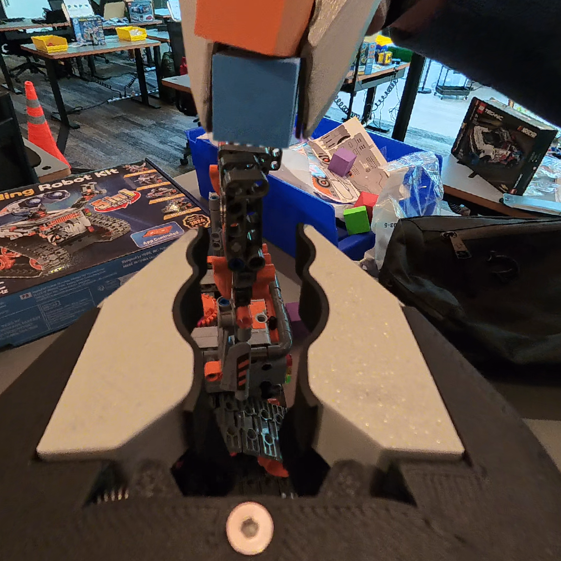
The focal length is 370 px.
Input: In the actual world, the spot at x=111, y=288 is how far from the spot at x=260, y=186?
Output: 29.6cm
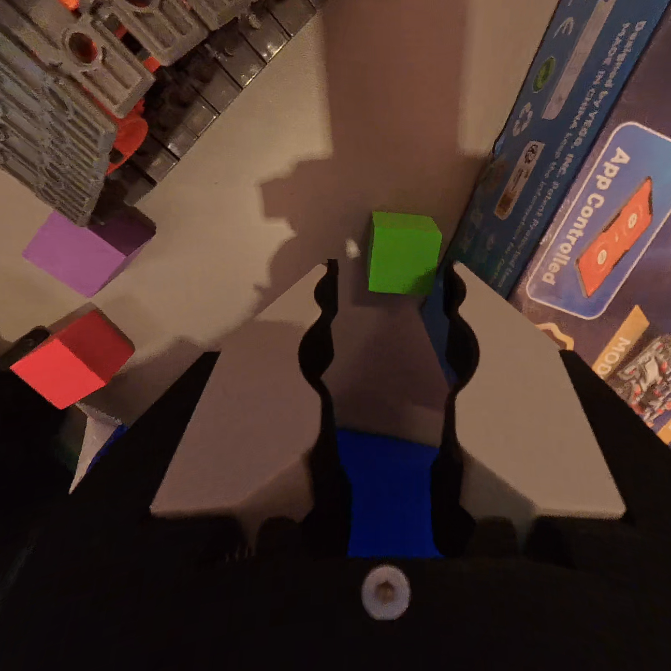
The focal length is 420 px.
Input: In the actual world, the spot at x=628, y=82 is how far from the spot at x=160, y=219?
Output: 16.5cm
